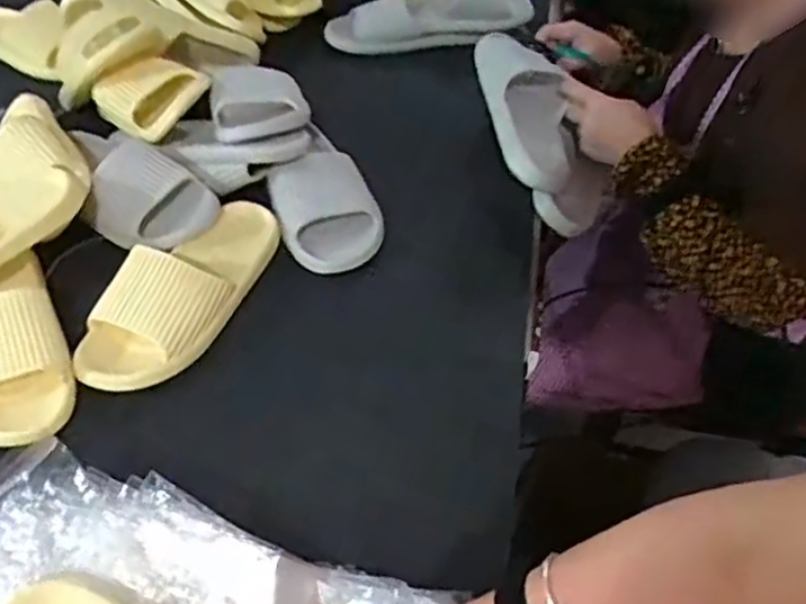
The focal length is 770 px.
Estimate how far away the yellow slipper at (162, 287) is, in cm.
78.5
